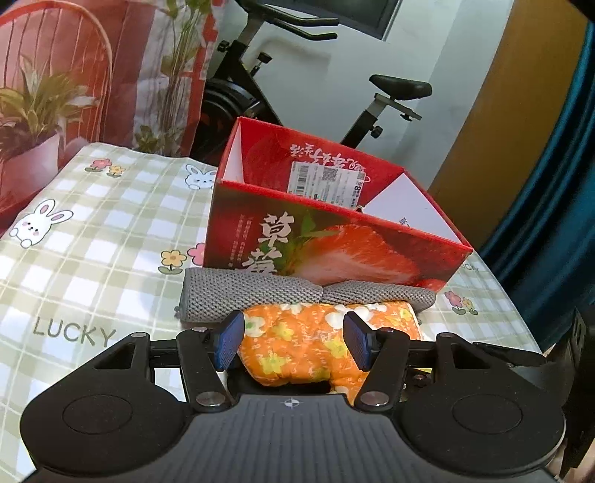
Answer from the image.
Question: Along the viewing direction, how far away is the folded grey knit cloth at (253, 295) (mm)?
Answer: 263 millimeters

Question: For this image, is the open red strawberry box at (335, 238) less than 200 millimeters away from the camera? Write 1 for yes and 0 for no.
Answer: 0

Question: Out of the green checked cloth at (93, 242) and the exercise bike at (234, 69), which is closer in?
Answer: the green checked cloth

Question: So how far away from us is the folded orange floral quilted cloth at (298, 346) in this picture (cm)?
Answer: 20.7 centimeters

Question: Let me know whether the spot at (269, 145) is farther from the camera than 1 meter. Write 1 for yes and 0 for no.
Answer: 0

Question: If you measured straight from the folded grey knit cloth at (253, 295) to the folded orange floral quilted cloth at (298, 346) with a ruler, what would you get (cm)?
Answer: 7.6 centimeters

